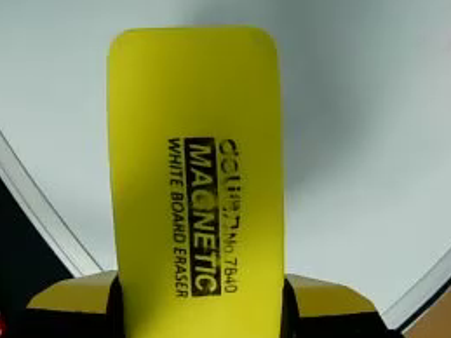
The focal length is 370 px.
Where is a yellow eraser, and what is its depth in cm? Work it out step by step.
Location: (195, 101)
Opposite edges: (114, 208), (283, 202)
Span in pixels = √((283 - 114)² + (208 - 202)²) = 169 px
True span ≈ 4.3 cm
Depth = focal length × true span / span in pixels = 370 × 4.3 / 169 = 9.4 cm
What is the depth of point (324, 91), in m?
0.191
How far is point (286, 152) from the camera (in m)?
0.190
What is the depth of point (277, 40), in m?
0.193
